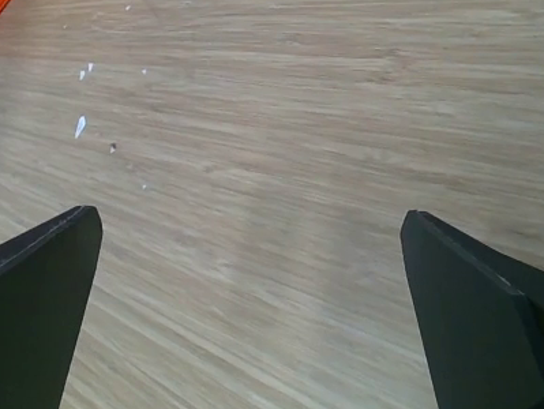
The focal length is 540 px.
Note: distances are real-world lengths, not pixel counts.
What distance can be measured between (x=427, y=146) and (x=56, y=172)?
10.88 inches

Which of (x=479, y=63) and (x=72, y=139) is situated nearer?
(x=479, y=63)

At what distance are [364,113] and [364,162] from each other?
2.2 cm

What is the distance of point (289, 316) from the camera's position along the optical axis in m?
0.242

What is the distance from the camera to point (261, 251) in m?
0.257

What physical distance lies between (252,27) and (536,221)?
17.3 cm

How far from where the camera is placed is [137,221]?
1.040ft

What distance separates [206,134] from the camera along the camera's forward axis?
0.959ft

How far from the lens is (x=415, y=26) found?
22.5 cm

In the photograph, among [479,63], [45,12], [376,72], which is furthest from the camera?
[45,12]

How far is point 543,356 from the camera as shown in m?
0.081

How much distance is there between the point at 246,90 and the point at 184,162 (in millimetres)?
55

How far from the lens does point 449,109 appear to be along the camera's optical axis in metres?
0.211

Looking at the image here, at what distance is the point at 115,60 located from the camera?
14.13 inches

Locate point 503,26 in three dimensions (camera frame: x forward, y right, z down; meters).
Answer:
(0.202, 0.089, -0.068)

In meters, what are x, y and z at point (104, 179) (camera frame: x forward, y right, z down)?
(0.344, -0.109, -0.017)

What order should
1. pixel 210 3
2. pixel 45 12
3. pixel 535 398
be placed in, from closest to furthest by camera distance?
1. pixel 535 398
2. pixel 210 3
3. pixel 45 12

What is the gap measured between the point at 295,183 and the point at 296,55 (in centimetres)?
6.6

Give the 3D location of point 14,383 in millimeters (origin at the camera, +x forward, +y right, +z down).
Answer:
(102, -49, 34)

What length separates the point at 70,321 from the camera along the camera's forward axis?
0.131m

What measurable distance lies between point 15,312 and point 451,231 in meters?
0.096

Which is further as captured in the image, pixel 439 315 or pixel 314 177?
pixel 314 177

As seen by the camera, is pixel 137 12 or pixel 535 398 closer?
pixel 535 398
